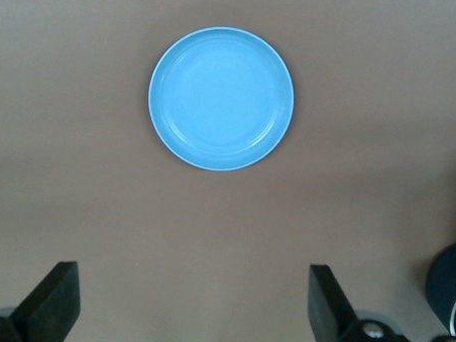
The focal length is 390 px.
1. Move the end effector until it points at the blue plate at (221, 99) — how far in each direction, sideways and vertical?
1.2 cm to the right, 6.0 cm up
2. What is the depth gap between the gripper fingertips and the blue plate at (221, 99), along the approach direction only?
39.7 cm
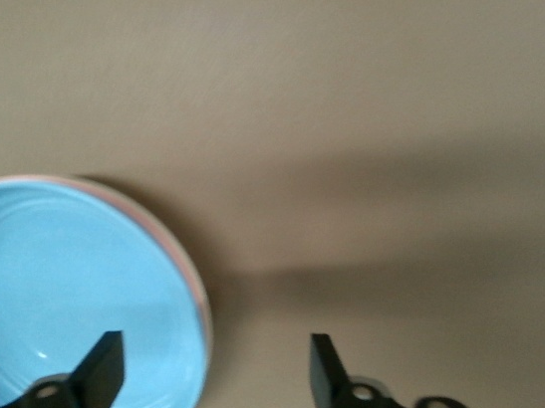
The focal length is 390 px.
3. What is the depth gap between the gripper fingertips and the blue plate at (44, 297), along the approach direction only?
9.8 cm
